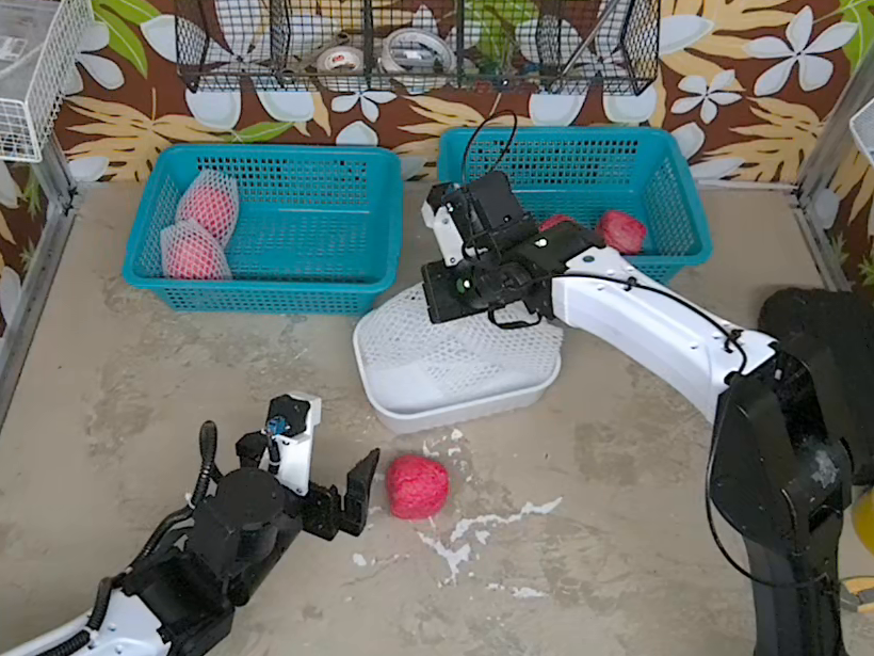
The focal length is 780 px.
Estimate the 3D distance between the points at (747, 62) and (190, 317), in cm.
85.7
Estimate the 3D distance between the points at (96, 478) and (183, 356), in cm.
18.5
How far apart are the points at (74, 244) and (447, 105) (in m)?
0.59
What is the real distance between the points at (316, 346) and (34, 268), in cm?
47.6
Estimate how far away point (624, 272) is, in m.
0.64
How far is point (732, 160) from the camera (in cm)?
123.6
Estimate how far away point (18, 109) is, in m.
0.78
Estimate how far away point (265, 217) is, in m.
1.19
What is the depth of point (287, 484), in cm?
73.7
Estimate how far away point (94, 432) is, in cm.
96.7
